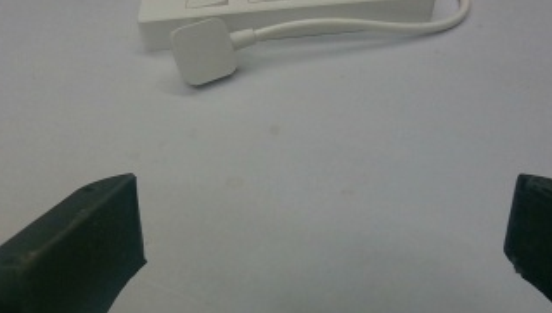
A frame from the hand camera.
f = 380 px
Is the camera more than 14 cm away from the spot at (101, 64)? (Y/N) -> Y
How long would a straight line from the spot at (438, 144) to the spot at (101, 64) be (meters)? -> 0.231
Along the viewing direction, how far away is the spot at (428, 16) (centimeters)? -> 27.6
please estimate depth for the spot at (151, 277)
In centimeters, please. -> 16.6
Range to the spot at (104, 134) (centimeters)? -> 22.5
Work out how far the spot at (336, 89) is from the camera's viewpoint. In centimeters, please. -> 24.2
